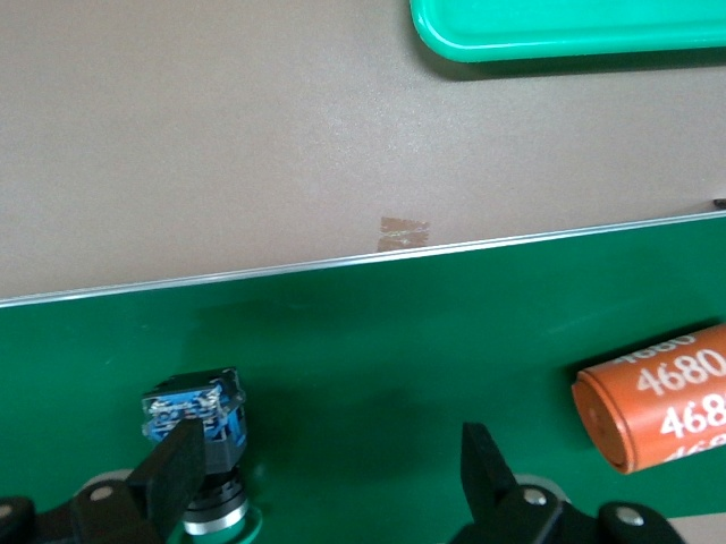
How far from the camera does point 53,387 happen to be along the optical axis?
0.208 m

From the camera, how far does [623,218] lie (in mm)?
265

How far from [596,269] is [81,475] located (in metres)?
0.268

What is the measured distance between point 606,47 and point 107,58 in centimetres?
27.8

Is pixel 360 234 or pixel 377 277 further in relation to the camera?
pixel 360 234

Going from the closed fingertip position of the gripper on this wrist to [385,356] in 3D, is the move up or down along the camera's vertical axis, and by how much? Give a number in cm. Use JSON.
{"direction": "up", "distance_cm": 2.1}

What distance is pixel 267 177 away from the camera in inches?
10.31

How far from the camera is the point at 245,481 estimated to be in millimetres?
215

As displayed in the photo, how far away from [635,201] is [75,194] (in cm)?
33.9

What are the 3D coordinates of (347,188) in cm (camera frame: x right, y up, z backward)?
(-1.1, 5.1, -26.3)

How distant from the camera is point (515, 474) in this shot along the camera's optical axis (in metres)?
0.213

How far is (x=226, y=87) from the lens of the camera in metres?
0.254

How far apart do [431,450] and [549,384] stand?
0.065m

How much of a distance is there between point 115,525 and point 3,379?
0.540 feet

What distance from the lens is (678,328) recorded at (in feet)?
0.670

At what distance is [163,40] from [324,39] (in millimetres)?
93

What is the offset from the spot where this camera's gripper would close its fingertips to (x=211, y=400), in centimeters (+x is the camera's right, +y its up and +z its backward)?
(-5.1, 0.9, -1.1)

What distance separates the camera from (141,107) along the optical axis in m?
0.256

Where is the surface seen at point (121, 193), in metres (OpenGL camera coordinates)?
(-0.147, 0.049, -0.263)

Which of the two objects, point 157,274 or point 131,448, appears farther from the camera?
point 157,274

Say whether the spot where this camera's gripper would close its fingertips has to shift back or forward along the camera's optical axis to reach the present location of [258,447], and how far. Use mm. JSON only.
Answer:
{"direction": "forward", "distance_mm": 49}

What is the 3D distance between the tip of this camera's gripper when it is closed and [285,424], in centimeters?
5.6

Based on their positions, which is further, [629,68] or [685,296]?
[629,68]

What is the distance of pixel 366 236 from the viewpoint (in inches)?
10.51

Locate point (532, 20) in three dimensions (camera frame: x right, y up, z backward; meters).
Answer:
(0.094, 0.143, -0.246)
